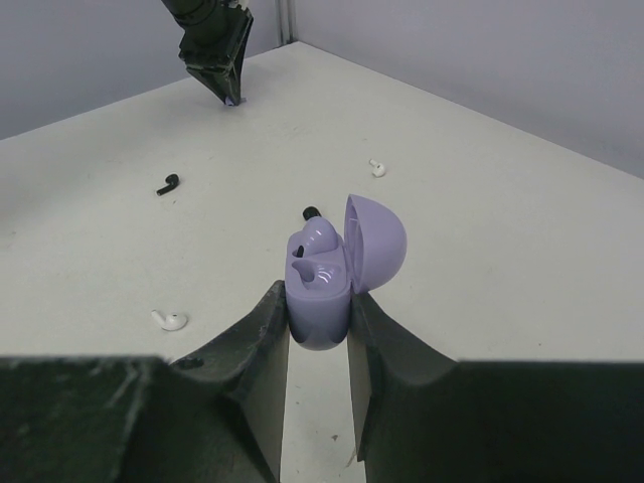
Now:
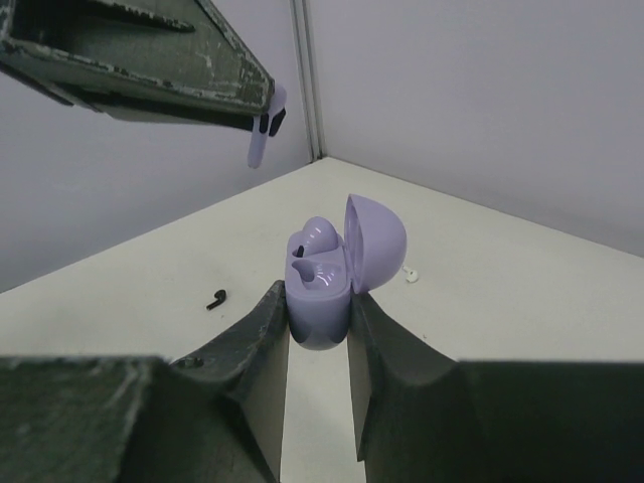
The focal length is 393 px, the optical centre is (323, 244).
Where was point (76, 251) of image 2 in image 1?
[7, 128]
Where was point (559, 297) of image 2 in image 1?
[525, 199]
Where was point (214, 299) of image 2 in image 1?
[166, 184]
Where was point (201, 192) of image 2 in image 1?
[154, 72]
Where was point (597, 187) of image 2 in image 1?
[581, 88]
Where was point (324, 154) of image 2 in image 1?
[295, 38]
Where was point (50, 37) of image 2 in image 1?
moved
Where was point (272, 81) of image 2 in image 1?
moved
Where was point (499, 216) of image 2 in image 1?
[476, 117]
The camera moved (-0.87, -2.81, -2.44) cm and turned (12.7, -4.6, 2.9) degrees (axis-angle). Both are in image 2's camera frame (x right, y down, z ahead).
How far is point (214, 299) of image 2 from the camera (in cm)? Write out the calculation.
Match in image 1: (166, 184)
Lens distortion: small
Without the rotation = (166, 184) rotated by (-12.7, 4.6, -2.9) degrees = (202, 279)
Shift in y = 279 - 299 = -20 px
Pixels from centre = 279 - 244 = 35 px
Depth = (focal length * move down - pixels from centre * move ahead) / shift = (393 * (-2.81) - 35 * (-2.44)) / (-20) = (-1104.33 - (-85.4)) / (-20) = -1018.93 / (-20) = 50.9 cm
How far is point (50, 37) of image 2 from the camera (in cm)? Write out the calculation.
Match in image 1: it moved, so can't triangulate
Depth by eye ~ 12.2 cm
